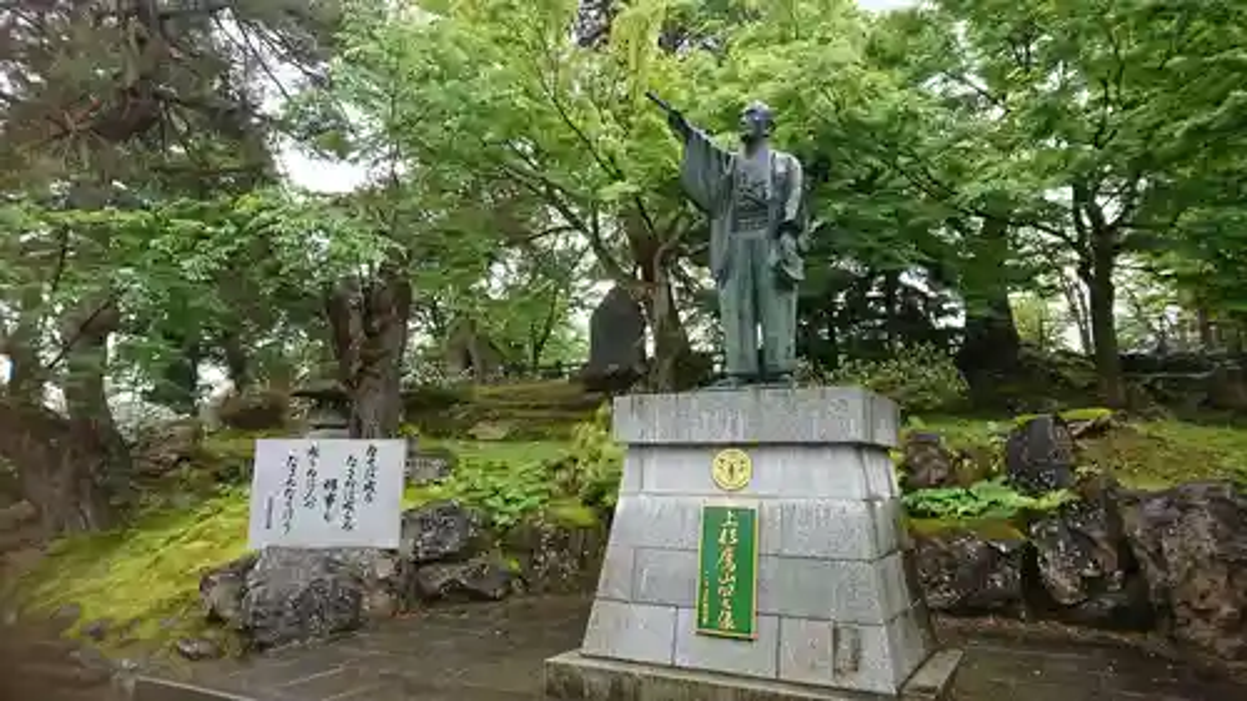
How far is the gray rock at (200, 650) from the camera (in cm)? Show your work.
Endpoints: (175, 649), (219, 649)
Actual size ≈ 34.1 cm
Size in pixels = 219 - 175 = 44 px
Focal length ≈ 800 px
Depth = focal length * actual size / size in pixels = 800 * 34.1 / 44 = 620.0 cm
